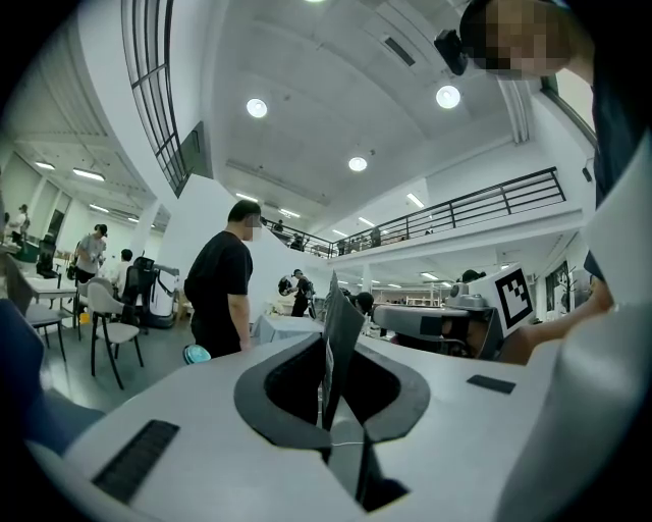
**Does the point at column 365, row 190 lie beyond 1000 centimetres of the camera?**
No

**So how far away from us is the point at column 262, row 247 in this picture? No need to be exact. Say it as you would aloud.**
Four hundred sixty-one centimetres

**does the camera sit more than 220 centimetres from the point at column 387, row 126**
Yes

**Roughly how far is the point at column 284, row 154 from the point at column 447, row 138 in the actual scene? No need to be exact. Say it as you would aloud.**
Six hundred twenty-four centimetres

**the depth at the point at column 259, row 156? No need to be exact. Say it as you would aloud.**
Five hundred ninety centimetres

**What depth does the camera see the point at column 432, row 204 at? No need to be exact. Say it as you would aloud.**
Four hundred thirty-eight centimetres

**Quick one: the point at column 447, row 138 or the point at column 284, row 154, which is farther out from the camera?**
The point at column 284, row 154

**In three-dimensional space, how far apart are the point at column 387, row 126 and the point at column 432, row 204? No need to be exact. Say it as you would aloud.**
Three hundred centimetres

